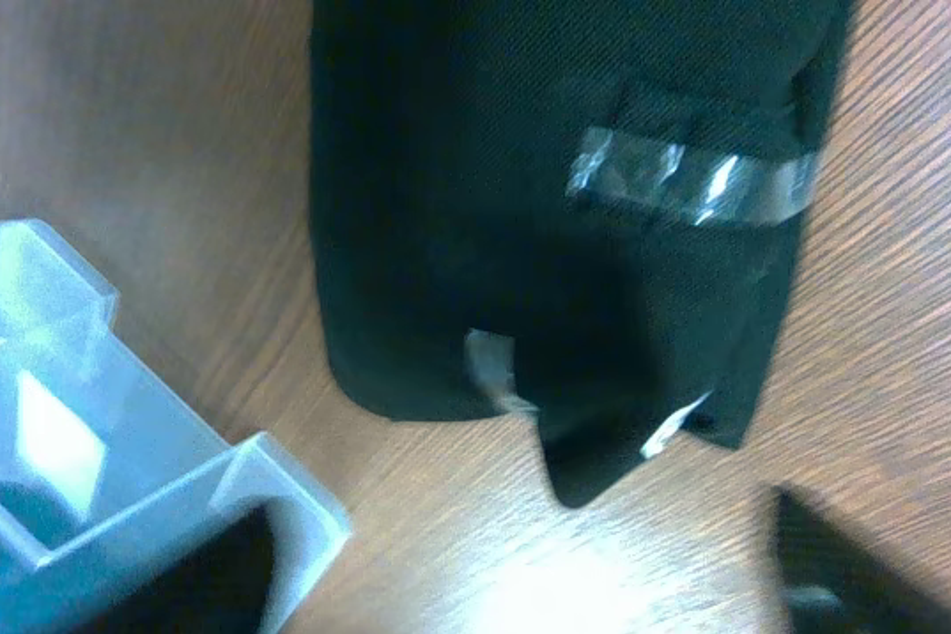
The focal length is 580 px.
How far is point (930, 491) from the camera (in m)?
0.166
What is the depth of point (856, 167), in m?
0.143
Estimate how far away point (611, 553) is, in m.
0.226
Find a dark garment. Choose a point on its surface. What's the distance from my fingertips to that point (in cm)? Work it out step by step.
Where the fingertips would meet: at (498, 527), depth: about 9.5 cm
Dark garment: at (475, 121), depth: about 16.6 cm
Ahead = object depth - fingertip depth = 16.6 - 9.5 = 7.1 cm
Right of the fingertips: about -0.7 cm
Down from the fingertips: about -9.1 cm
Distance = sqrt(ahead^2 + right^2 + down^2) = sqrt(7.1^2 + (-0.7)^2 + (-9.1)^2) = 11.6 cm
